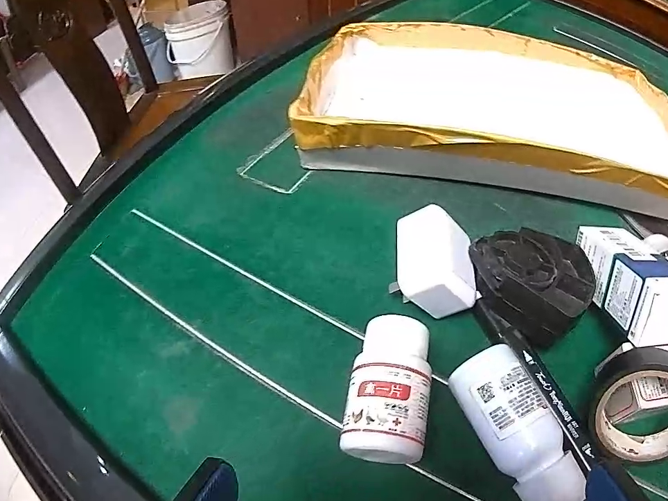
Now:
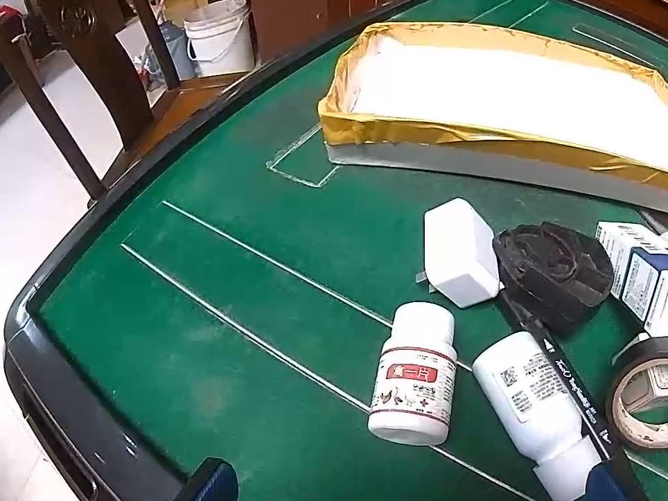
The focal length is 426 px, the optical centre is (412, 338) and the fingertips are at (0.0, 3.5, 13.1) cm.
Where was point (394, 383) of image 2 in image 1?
[365, 402]
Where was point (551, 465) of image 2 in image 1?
[532, 483]
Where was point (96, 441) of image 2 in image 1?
[69, 461]
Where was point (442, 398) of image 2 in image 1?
[416, 416]
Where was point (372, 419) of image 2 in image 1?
[343, 439]
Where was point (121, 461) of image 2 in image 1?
[95, 481]
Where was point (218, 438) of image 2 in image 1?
[190, 458]
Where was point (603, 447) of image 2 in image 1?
[586, 462]
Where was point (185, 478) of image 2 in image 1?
[159, 499]
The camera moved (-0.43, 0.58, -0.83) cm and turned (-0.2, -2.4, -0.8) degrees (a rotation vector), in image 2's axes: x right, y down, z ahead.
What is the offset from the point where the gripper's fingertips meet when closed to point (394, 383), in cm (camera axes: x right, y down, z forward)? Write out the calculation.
Same point in image 1: (365, 402)
Lens distortion: small
Corrected for the turn = (365, 402) rotated by (0.2, 2.4, 0.8) degrees = (382, 400)
Parallax in y = 400 − 383 = 17 px
Pixels from centre = 400 − 338 = 62 px
Depth = (focal length × move down − pixels from centre × move ahead) / parallax = (426 × 0.58 − 62 × (-0.83)) / 17 = (247.08 − (-51.46)) / 17 = 298.54 / 17 = 17.6 cm
Right of the camera = (x − centre x) × depth / focal length = (394 − 412) × 17.6 / 426 = -0.7 cm
Down from the camera = (y − centre y) × depth / focal length = (383 − 338) × 17.6 / 426 = 1.9 cm
From the fingertips = (right, down, depth) − fingertips = (-0.7, 1.9, 17.6) − (0.0, 3.5, 13.1) = (-0.7, -1.6, 4.5) cm
Is that point where the fingertips would close? no
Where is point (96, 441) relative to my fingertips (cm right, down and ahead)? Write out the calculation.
Same point in image 1: (69, 461)
Lens distortion: too large to triangulate
Estimated depth ≈ 17.9 cm
Right of the camera ≈ -17.0 cm
Down from the camera ≈ 5.6 cm
From the fingertips = (right, down, depth) − fingertips = (-17.0, 5.6, 17.9) − (0.0, 3.5, 13.1) = (-17.0, 2.1, 4.8) cm
Is that point where the fingertips would close? no
